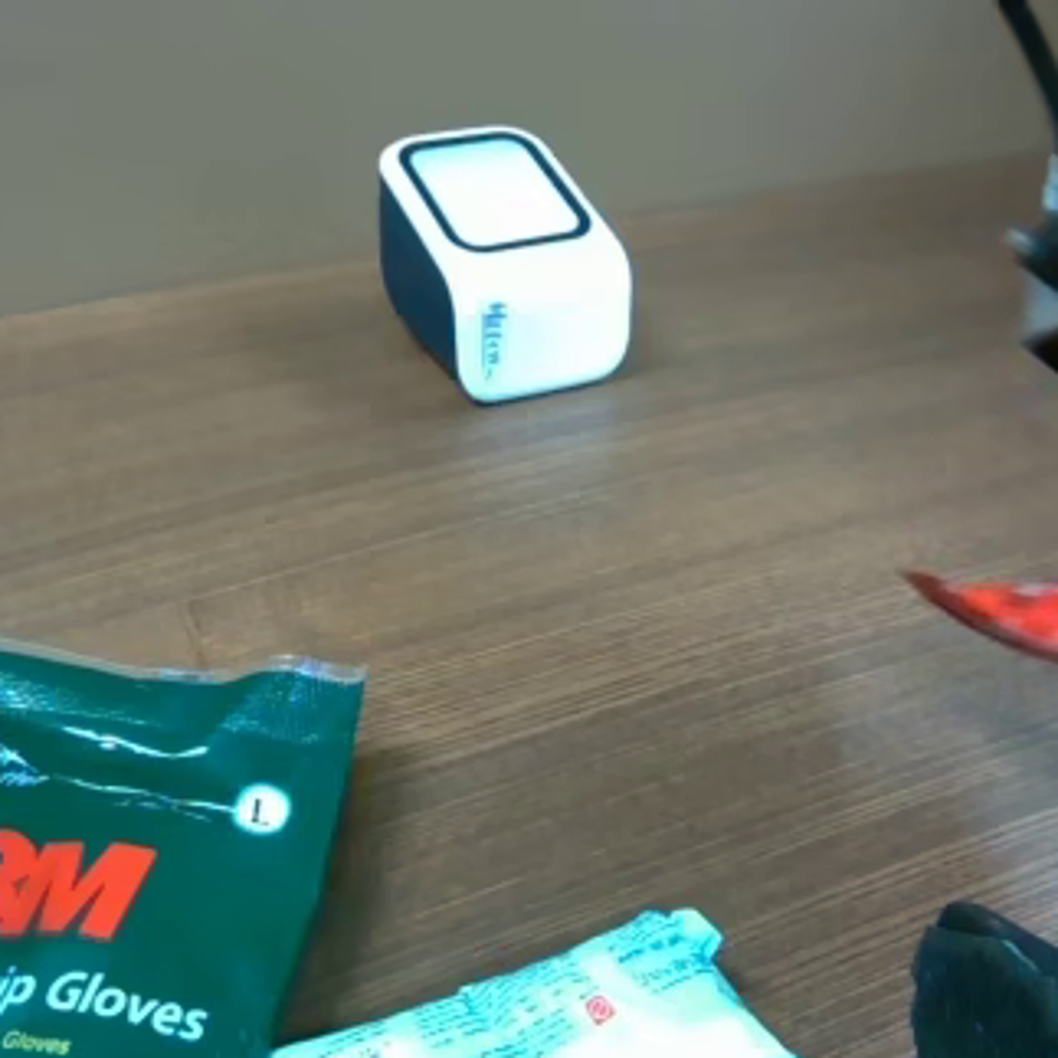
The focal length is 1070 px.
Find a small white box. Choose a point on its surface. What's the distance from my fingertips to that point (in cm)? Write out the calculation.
Where the fingertips would meet: pixel (363, 968), depth: about 9.5 cm
Small white box: pixel (506, 260), depth: about 46.2 cm
Ahead = object depth - fingertip depth = 46.2 - 9.5 = 36.7 cm
Right of the fingertips: about 5.8 cm
Down from the fingertips: about -17.8 cm
Straight-line distance = sqrt(ahead^2 + right^2 + down^2) = sqrt(36.7^2 + 5.8^2 + (-17.8)^2) = 41.2 cm
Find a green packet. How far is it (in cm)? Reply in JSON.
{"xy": [60, 872], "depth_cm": 26.4}
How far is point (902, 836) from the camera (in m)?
0.292
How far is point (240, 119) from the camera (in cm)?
55.9
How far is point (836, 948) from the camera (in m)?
0.265
